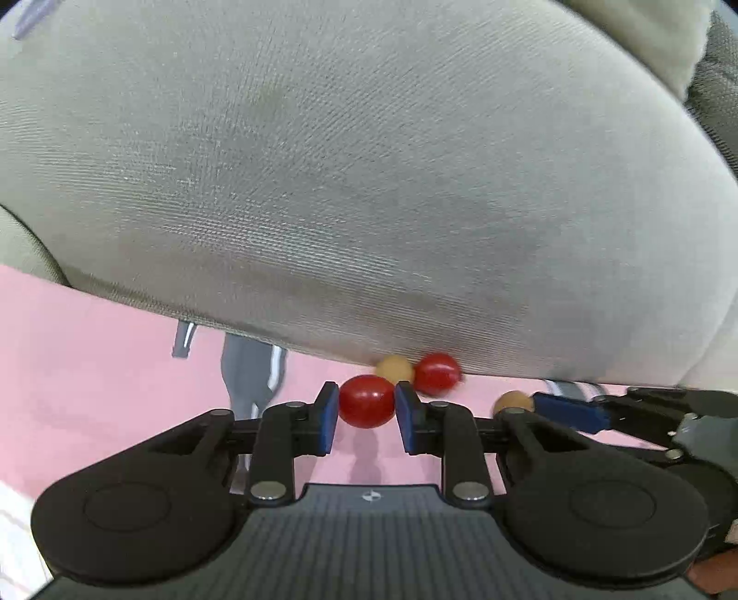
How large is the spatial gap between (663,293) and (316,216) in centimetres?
27.4

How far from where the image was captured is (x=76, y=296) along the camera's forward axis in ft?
0.537

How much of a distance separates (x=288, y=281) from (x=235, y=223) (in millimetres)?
43

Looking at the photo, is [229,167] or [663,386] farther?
[663,386]

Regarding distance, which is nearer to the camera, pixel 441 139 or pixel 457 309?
pixel 441 139

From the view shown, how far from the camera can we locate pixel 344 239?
0.174m

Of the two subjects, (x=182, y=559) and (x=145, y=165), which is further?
(x=145, y=165)

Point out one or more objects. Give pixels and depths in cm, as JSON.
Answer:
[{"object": "pink cloth", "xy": [92, 360], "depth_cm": 14.9}, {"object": "tan fruit", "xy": [392, 368], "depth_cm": 21.5}, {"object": "large grey fabric cushion", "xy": [369, 161], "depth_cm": 15.3}, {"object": "red cherry tomato", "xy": [366, 400], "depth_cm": 13.9}]

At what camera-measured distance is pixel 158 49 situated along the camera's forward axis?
109mm

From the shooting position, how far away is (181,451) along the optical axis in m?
0.078

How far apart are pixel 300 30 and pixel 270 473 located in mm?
171

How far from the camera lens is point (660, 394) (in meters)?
0.135

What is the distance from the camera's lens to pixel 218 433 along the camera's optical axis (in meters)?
0.083

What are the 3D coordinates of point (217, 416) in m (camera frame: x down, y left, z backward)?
(0.031, 0.046, -0.093)

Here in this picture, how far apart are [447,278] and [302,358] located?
0.333ft

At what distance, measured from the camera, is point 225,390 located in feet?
0.573

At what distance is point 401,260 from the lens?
0.599ft

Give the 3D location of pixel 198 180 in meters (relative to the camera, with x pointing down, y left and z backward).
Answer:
(-0.066, 0.087, -0.150)
